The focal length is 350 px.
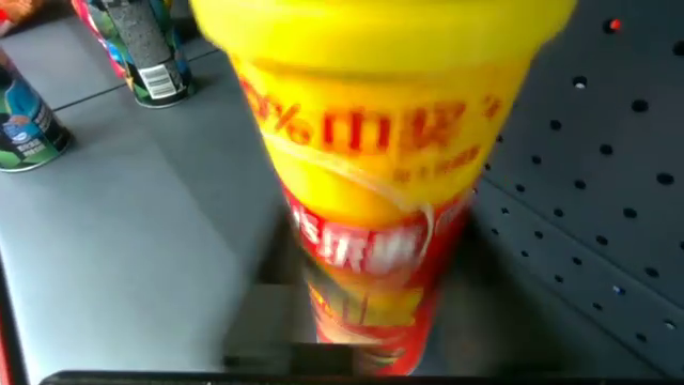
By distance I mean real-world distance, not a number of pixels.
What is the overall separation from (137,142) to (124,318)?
0.612 ft

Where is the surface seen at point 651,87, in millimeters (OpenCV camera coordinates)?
(137, -47, 157)

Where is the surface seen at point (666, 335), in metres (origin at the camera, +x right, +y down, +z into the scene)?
(0.181, 0.079, 0.200)

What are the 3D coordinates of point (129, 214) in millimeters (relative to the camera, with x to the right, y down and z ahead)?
(-178, 18, 294)

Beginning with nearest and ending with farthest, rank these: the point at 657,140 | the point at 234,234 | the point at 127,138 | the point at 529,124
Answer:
the point at 657,140
the point at 529,124
the point at 234,234
the point at 127,138

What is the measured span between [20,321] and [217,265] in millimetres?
128

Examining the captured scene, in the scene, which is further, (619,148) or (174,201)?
(174,201)

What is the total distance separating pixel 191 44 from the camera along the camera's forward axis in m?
0.463

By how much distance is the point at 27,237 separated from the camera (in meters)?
0.278

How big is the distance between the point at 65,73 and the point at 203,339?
1.384 feet

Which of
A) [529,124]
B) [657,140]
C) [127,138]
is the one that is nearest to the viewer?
[657,140]

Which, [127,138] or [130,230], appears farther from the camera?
[127,138]

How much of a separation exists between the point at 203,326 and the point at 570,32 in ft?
0.885

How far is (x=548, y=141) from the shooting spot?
20.6 cm

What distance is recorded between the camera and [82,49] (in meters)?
0.489

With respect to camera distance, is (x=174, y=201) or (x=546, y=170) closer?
(x=546, y=170)

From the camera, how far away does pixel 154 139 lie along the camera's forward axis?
0.356 metres

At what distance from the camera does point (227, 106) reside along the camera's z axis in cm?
39.1

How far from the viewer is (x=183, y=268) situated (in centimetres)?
26.1

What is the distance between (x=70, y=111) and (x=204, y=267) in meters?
0.271

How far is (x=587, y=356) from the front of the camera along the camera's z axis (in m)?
0.219

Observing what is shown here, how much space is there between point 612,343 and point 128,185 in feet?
1.268

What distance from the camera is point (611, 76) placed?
0.549ft
